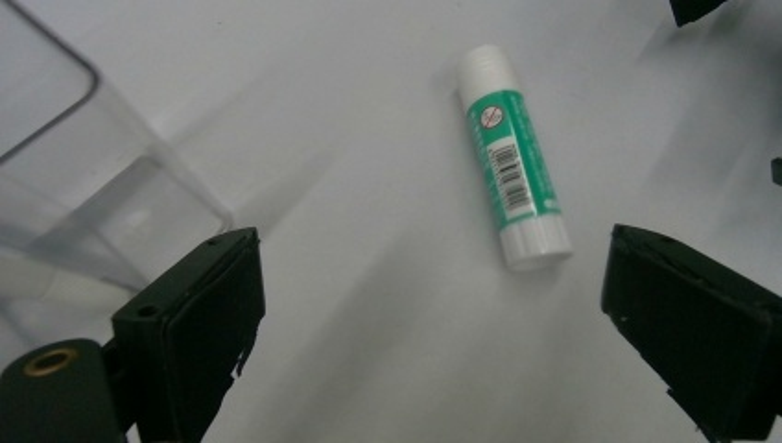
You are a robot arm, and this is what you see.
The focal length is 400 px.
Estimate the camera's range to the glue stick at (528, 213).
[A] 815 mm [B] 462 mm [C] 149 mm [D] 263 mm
[C] 149 mm
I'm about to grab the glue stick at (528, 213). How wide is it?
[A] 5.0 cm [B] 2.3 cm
[B] 2.3 cm
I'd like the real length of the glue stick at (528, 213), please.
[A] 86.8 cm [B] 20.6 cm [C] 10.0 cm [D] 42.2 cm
[C] 10.0 cm
